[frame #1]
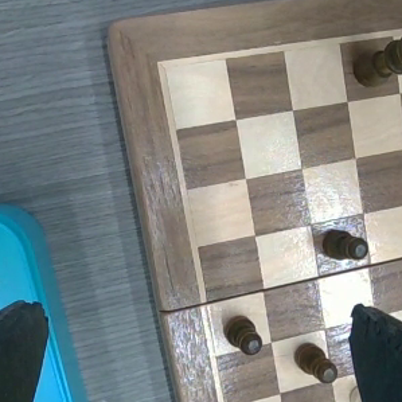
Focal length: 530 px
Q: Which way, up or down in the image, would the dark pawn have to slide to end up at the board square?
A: up
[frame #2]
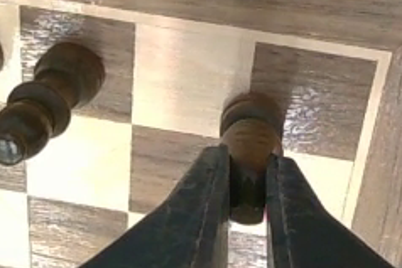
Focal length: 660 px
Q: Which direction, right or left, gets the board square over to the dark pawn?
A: left
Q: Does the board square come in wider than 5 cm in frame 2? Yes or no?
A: no
